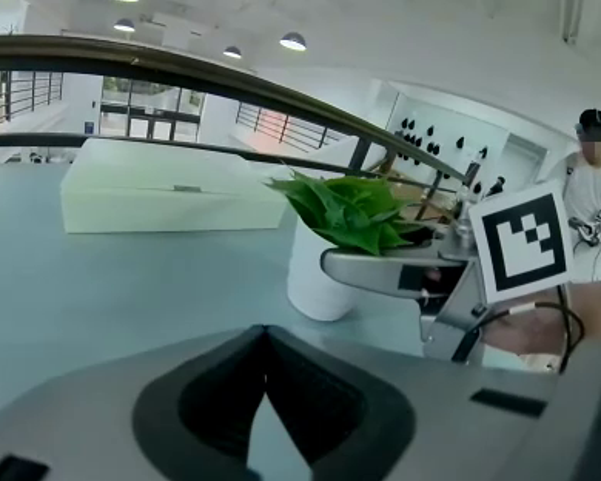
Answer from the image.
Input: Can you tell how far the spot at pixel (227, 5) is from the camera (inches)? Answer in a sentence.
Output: The spot at pixel (227, 5) is at a depth of 128.4 inches.
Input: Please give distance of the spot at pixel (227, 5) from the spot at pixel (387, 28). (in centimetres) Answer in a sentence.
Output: The actual distance between the spot at pixel (227, 5) and the spot at pixel (387, 28) is close to 335.4 centimetres.
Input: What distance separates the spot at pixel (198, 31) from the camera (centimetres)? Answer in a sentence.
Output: The depth of the spot at pixel (198, 31) is 390.5 centimetres.
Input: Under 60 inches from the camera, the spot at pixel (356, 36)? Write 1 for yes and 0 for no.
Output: 0
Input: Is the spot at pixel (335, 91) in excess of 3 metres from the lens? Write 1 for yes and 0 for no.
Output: 1
